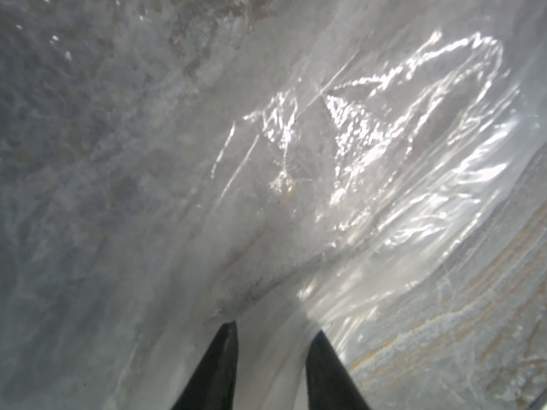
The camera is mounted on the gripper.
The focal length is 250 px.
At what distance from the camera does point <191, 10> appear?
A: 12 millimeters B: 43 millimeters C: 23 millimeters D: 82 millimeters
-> D
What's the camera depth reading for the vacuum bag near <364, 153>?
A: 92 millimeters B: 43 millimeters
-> A
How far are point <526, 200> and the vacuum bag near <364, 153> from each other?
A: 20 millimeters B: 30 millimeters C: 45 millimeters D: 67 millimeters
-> D
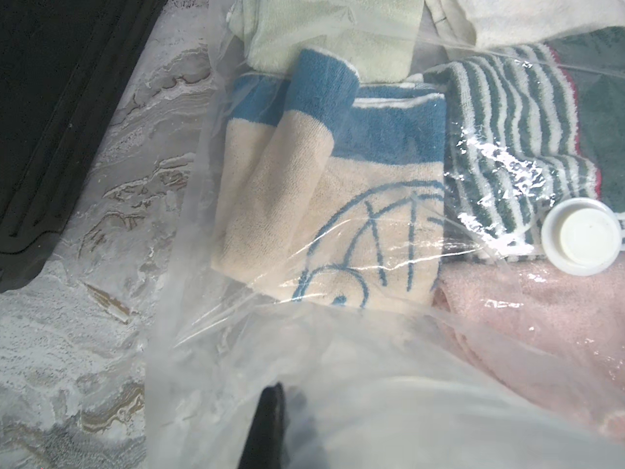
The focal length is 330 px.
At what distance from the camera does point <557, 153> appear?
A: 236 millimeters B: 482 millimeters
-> A
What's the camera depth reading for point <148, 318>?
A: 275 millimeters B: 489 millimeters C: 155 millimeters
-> A
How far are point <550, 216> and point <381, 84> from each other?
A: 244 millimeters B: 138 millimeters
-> B
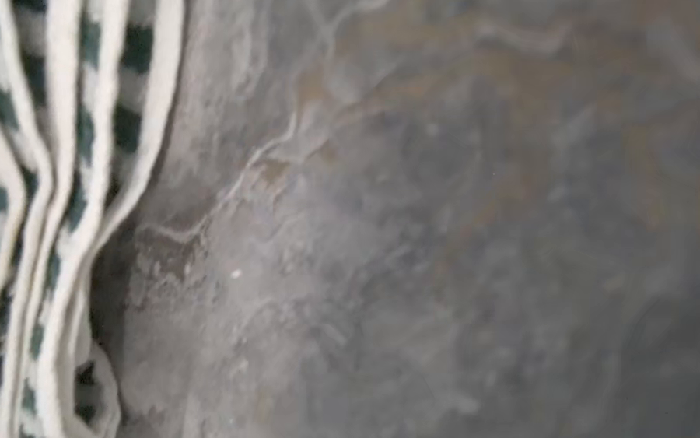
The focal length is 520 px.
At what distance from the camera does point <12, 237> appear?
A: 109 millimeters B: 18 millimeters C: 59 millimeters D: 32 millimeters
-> A
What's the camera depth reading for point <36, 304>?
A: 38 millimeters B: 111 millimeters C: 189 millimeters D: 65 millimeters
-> B
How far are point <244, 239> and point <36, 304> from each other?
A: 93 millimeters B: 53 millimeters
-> B
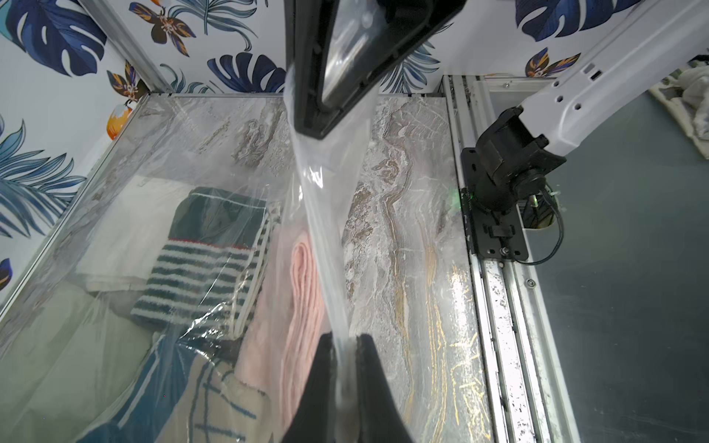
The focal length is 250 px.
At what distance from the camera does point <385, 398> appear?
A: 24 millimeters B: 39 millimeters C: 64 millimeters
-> C
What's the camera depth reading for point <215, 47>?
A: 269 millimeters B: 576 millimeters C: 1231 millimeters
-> B
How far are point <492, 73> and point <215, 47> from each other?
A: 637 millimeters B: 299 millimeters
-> A
